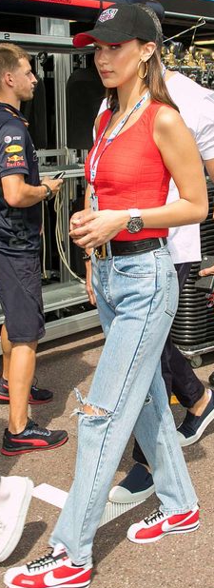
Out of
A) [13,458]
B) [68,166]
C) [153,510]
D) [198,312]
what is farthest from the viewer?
[68,166]

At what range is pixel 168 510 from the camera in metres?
2.92

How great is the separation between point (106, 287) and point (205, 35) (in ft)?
21.0

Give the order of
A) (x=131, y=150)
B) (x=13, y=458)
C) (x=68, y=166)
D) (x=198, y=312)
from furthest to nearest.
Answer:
(x=68, y=166)
(x=198, y=312)
(x=13, y=458)
(x=131, y=150)

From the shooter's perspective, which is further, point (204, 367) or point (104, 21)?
point (204, 367)

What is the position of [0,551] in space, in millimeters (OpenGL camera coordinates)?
(-379, -916, -2716)

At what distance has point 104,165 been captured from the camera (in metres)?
2.53

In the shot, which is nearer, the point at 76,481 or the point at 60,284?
the point at 76,481

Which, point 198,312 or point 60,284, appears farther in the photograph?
point 60,284

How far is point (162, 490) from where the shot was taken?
2.91m

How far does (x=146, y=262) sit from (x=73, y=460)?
1526 millimetres

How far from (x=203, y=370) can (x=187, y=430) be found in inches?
47.5

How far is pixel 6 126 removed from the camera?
3.80m

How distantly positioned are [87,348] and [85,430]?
2998 mm

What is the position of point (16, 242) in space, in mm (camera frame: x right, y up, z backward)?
(-467, 268, -3950)

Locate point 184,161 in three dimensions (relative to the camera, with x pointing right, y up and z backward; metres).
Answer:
(0.25, 0.43, -2.50)

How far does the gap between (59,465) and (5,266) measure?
3.42ft

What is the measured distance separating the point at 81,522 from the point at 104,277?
2.76 ft

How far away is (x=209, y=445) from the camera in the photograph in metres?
3.84

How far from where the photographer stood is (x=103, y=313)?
2820 millimetres

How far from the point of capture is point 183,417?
4.19 m

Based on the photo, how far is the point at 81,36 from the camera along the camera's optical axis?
8.69 ft

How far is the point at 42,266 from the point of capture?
6293mm
